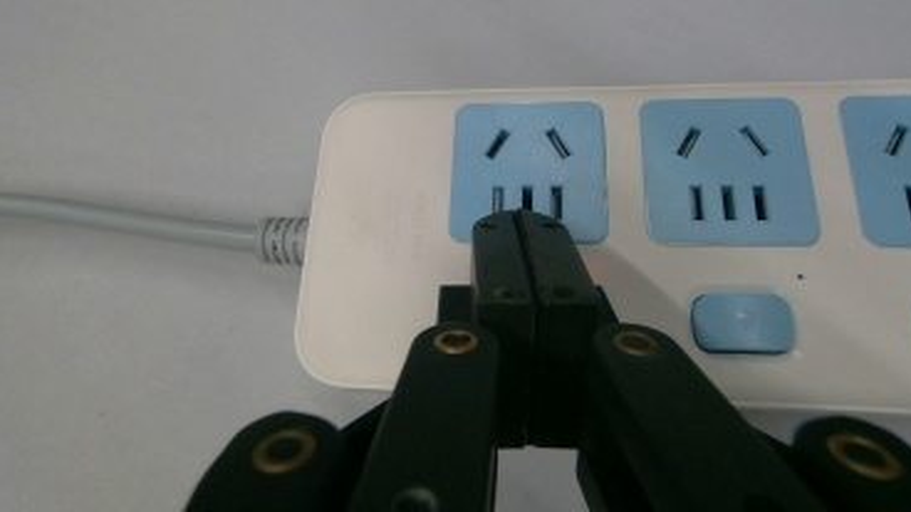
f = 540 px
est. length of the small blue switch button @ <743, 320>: 1.8 centimetres
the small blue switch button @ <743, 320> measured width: 1.1 centimetres
